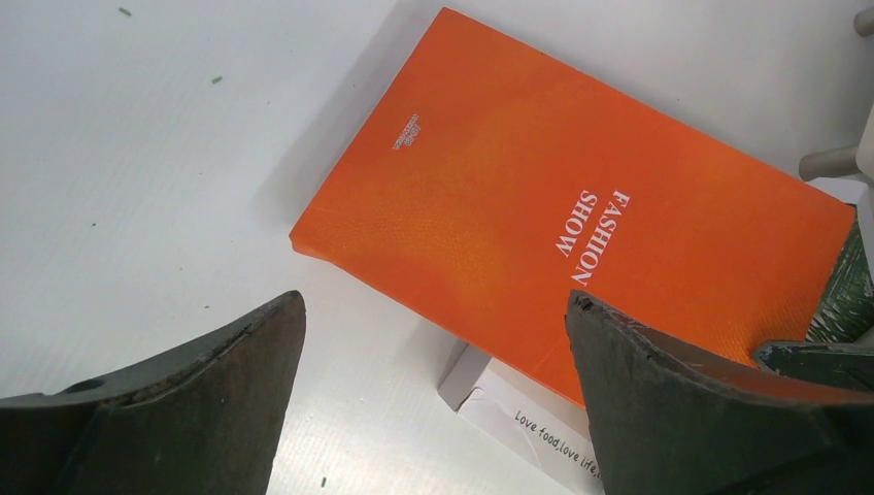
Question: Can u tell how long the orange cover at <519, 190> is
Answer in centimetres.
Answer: 26.1 cm

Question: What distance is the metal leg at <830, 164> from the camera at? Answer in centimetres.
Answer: 36.8 cm

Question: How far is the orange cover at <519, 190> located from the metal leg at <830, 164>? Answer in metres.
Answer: 0.306 m

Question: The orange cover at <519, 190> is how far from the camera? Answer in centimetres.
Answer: 25.5 cm

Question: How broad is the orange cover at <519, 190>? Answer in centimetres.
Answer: 17.3 cm

